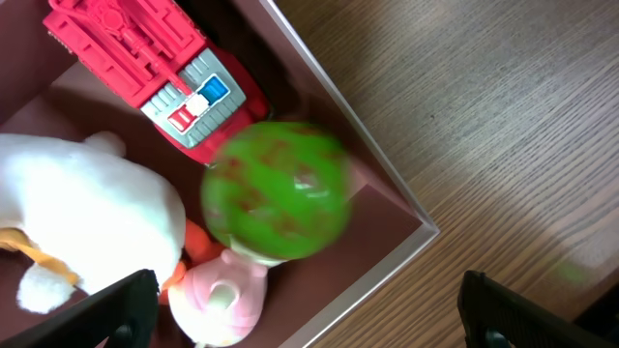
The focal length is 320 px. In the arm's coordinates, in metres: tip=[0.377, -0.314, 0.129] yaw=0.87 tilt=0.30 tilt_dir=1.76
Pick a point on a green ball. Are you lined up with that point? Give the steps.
Green ball: pixel (276, 180)
Going straight down, the gripper lands at: (288, 227)
Error right in the picture ≈ -0.005 m
Error up in the picture ≈ 0.022 m
Picture right, in the arm's axes = (cos(yaw), sin(yaw)) = (cos(0.87), sin(0.87)) = (0.645, 0.764)
Picture up, in the arm's axes = (-sin(yaw), cos(yaw)) = (-0.764, 0.645)
Move = error right × picture right + error up × picture up = -0.005 × (0.645, 0.764) + 0.022 × (-0.764, 0.645) = (-0.020, 0.010) m
Goal = tip + move = (0.377, -0.314) + (-0.020, 0.010) = (0.357, -0.304) m
Distance to move = √((-0.020)² + 0.010²) = 0.022 m
Lined up (within 0.02 m)? 0.022 ≥ 0.02, so no
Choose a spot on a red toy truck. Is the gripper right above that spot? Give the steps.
Red toy truck: pixel (136, 42)
Going straight down, the gripper lands at: (288, 227)
Error right in the picture ≈ -0.060 m
Error up in the picture ≈ 0.077 m
Picture right, in the arm's axes = (cos(yaw), sin(yaw)) = (cos(0.87), sin(0.87)) = (0.645, 0.764)
Picture up, in the arm's axes = (-sin(yaw), cos(yaw)) = (-0.764, 0.645)
Move = error right × picture right + error up × picture up = -0.060 × (0.645, 0.764) + 0.077 × (-0.764, 0.645) = (-0.098, 0.004) m
Goal = tip + move = (0.377, -0.314) + (-0.098, 0.004) = (0.279, -0.310) m
Distance to move = √((-0.098)² + 0.004²) = 0.098 m
Lined up (within 0.02 m)? 0.098 ≥ 0.02, so no
